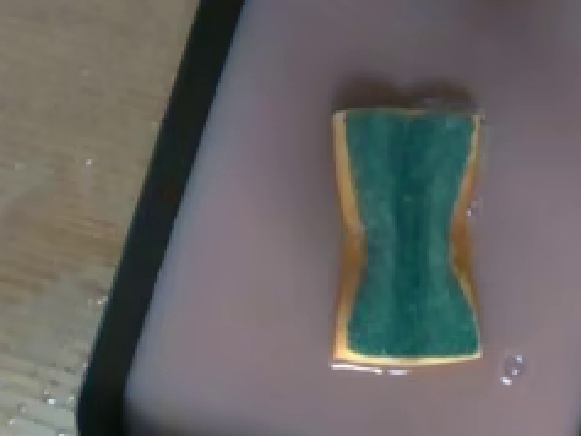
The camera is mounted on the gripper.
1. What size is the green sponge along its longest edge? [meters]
Around 0.091 metres, longest side.
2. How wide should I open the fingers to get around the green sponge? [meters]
Something like 0.044 metres.
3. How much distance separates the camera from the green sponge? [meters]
It's about 0.284 metres away.
